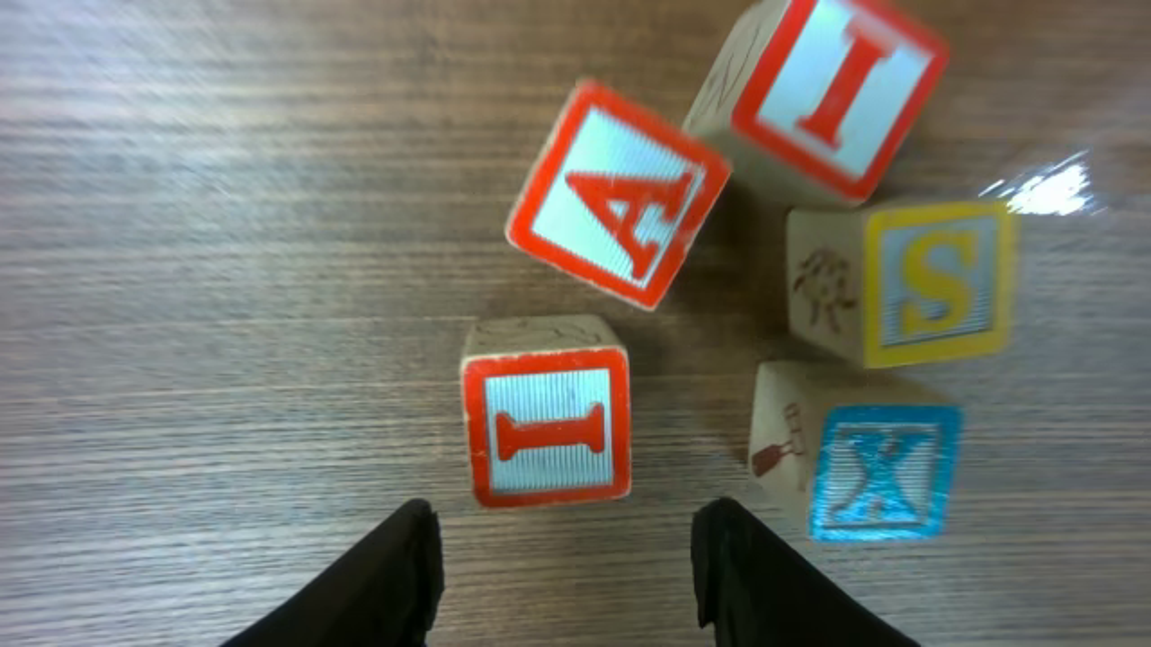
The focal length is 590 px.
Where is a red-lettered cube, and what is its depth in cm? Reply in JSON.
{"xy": [829, 65], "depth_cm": 9.6}
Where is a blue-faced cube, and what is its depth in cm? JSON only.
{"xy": [853, 448], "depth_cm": 11.3}
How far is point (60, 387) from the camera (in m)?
0.12
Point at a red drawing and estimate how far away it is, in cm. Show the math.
Position in the image: (581, 430)
Edge pixels: (497, 437), (603, 427)
Size in the image = sqrt((603 - 497)^2 + (437 - 427)^2) = 106 px
True size ≈ 1.9 cm
Distance from the camera = focal length * true size / size in the image = 590 * 1.9 / 106 = 10.6 cm
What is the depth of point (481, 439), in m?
0.10
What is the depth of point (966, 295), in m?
0.11
